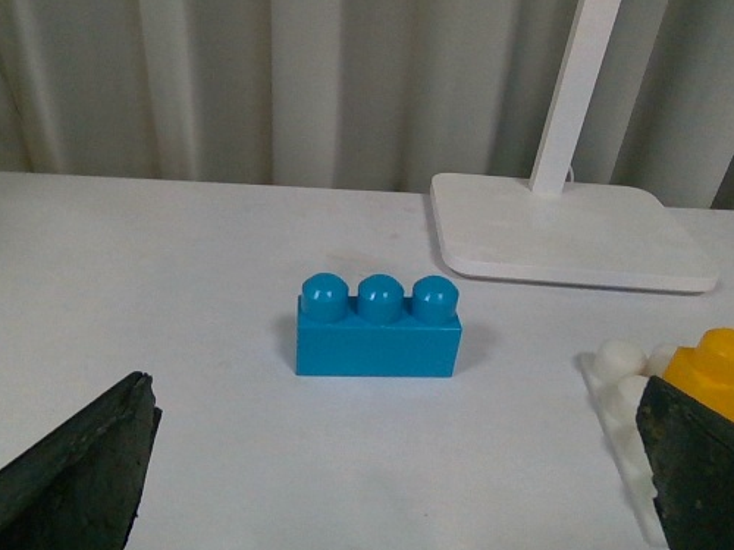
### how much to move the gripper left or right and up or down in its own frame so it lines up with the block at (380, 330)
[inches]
0.6 inches right; 4.6 inches down

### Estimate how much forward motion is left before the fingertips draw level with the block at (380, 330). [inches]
approximately 7.6 inches

